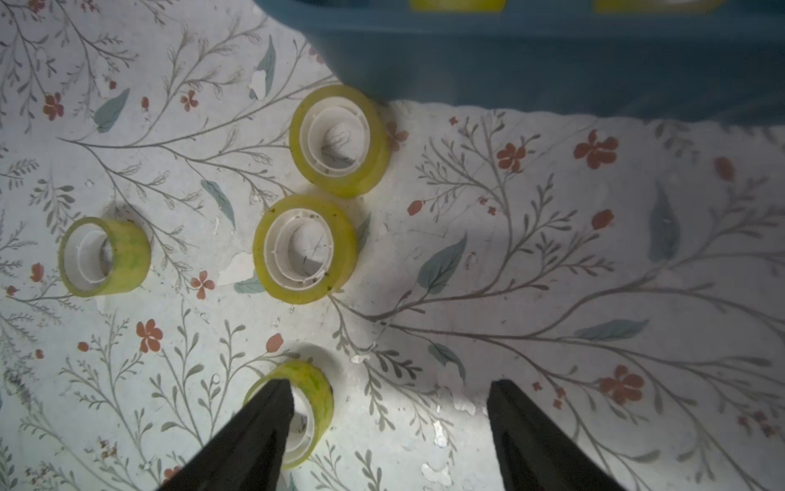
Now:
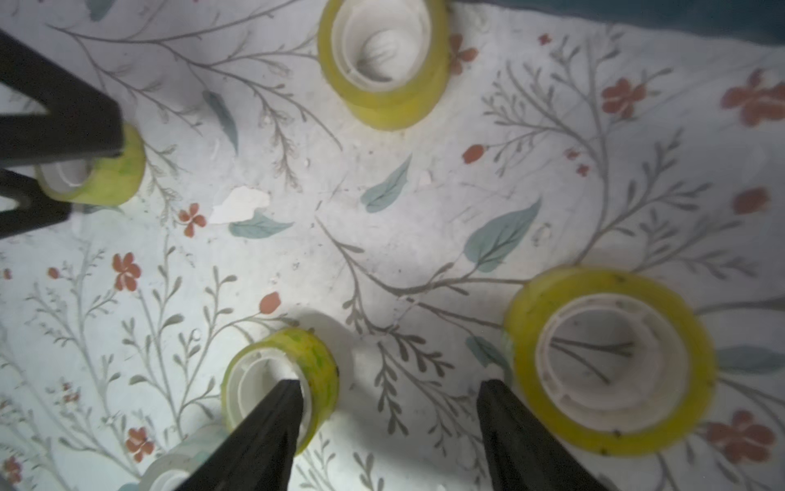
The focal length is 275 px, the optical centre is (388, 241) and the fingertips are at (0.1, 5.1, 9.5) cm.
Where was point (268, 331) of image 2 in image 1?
[275, 365]
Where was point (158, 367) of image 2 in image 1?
[185, 412]
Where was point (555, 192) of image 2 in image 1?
[475, 228]
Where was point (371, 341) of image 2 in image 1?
[358, 360]
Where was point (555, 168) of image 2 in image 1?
[473, 212]
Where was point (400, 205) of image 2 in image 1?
[367, 252]
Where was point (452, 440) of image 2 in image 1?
[428, 426]
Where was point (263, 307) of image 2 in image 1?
[269, 347]
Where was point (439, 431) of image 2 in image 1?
[418, 421]
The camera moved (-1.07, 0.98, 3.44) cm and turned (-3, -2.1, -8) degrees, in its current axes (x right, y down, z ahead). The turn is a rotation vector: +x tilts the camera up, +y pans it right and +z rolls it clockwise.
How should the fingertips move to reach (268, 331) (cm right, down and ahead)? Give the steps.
Same point in image 1: (275, 365)
Lens distortion: small
Without the rotation = (275, 365) rotated by (3, 2.1, 8) degrees = (274, 331)
Parallax in x = 274 - 268 = 6 px, too small to triangulate
Depth by eye ~ 12.1 cm
Right of the camera ~ -5.3 cm
Down from the camera ~ 3.7 cm
Offset = (right, down, depth) - fingertips = (-5.3, 3.7, 12.1) - (0.1, 5.1, 9.5) = (-5.4, -1.4, 2.6) cm
Between the fingers? no
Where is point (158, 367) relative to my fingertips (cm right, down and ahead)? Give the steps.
Same point in image 1: (185, 412)
Lens distortion: small
Without the rotation = (185, 412) rotated by (3, 2.1, 8) degrees = (186, 361)
Parallax in x = 186 - 158 = 28 px
Pixels from centre = 186 - 388 = -202 px
Depth = (focal length * move right - pixels from centre * move ahead) / parallax = (275 * (-1.07) - (-202) * 3.44) / 28 = (-294.25 - (-694.88)) / 28 = 400.63 / 28 = 14.3 cm
Right of the camera ~ -12.0 cm
Down from the camera ~ 6.1 cm
Offset = (right, down, depth) - fingertips = (-12.0, 6.1, 14.3) - (0.1, 5.1, 9.5) = (-12.1, 1.0, 4.8) cm
Between the fingers? no
